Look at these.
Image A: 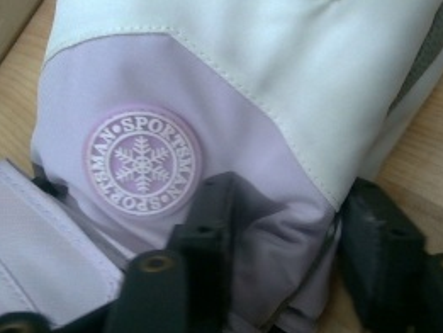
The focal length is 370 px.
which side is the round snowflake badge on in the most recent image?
left
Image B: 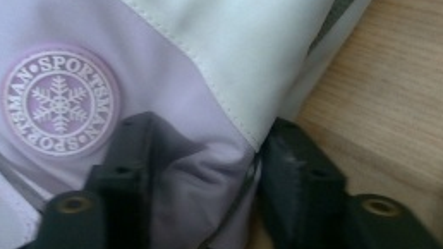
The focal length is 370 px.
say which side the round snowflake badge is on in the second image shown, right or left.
left
